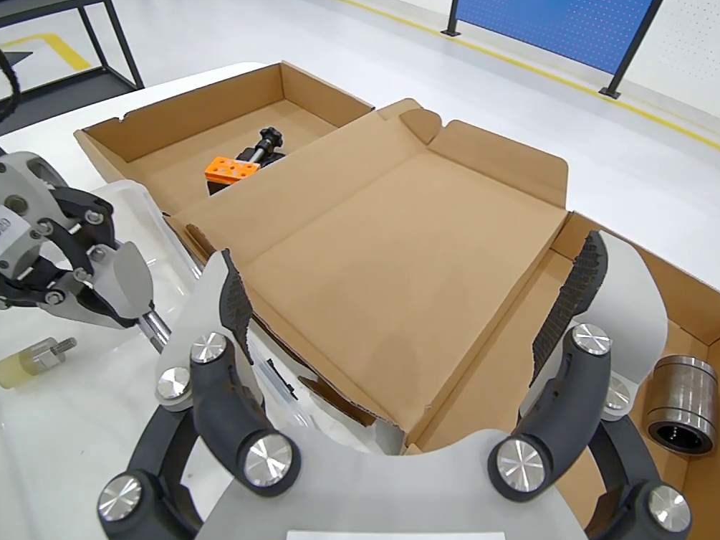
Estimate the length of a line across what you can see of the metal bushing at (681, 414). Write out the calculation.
Real size ~ 8.4 cm
Edge pixels: (676, 453), (689, 355)
Apparent size = sqrt((689 - 676)**2 + (453 - 355)**2) = 99 px
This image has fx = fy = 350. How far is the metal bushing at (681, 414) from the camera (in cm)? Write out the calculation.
Distance = focal length * real size / apparent size = 350 * 8.4 / 99 = 29.7 cm
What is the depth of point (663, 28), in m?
2.020
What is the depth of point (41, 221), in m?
0.190
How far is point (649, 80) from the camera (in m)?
2.223
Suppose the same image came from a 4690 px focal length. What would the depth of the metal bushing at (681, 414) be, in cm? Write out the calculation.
Distance = focal length * real size / apparent size = 4690 * 8.4 / 99 = 397.9 cm
